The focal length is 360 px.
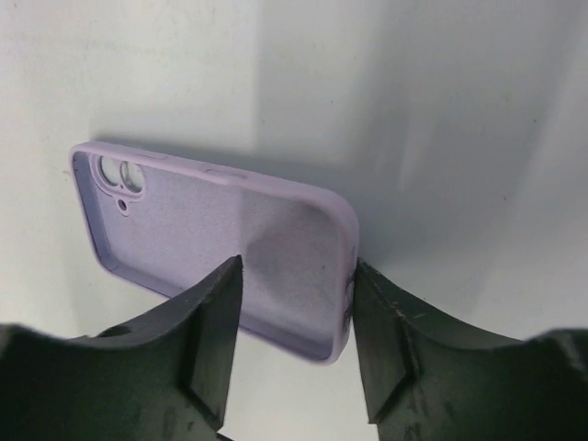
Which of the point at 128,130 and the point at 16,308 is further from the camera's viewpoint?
the point at 16,308

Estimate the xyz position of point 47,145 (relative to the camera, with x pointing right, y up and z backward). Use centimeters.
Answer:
(-14.1, 4.4, -19.9)

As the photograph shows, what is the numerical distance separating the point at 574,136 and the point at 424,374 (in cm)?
9.2

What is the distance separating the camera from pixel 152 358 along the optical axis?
6.0cm

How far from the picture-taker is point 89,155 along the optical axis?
17.8cm

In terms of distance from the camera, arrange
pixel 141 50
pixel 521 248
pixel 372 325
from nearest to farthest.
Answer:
pixel 372 325 < pixel 521 248 < pixel 141 50

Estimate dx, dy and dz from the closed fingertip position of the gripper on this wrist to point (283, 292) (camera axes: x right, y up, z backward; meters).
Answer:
(-0.005, -0.013, -0.007)

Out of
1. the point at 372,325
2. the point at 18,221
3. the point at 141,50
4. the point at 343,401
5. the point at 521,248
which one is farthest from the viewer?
the point at 18,221

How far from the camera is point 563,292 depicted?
0.12m

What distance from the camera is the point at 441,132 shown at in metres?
0.12

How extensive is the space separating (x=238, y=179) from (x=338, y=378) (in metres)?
0.11

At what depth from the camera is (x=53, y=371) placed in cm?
4.1

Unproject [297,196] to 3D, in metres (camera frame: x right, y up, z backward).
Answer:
(0.000, 0.010, -0.131)

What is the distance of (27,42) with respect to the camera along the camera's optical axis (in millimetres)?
176

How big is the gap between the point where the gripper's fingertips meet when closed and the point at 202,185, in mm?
52

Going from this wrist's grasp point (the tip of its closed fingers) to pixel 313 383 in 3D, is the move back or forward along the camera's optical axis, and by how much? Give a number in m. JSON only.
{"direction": "forward", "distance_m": 0.039}

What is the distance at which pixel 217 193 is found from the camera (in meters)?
0.15

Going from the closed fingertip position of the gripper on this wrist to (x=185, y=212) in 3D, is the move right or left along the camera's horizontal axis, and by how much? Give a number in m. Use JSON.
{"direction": "left", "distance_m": 0.051}

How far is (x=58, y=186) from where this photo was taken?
20.9 centimetres

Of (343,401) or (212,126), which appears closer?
(212,126)

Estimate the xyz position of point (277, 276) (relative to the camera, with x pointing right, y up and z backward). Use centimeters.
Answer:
(-0.9, -2.3, -15.5)

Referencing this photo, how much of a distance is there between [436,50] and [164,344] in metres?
0.11

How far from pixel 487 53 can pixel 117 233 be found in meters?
0.18

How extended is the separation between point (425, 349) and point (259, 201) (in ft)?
0.32

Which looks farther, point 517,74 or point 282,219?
point 282,219

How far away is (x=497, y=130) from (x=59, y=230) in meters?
0.24

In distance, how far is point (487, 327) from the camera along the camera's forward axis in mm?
139
